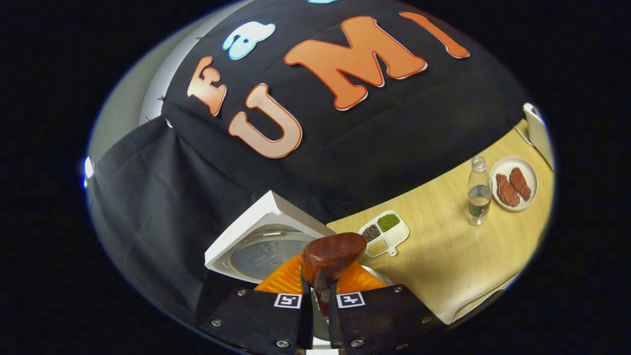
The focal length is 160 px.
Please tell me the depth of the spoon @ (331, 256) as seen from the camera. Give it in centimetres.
7 centimetres
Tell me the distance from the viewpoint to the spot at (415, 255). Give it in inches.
13 inches
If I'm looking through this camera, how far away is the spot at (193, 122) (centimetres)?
53 centimetres
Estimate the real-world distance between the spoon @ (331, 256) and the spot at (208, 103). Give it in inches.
29 inches
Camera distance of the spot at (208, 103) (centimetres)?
47 centimetres
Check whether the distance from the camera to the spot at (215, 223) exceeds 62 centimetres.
Yes
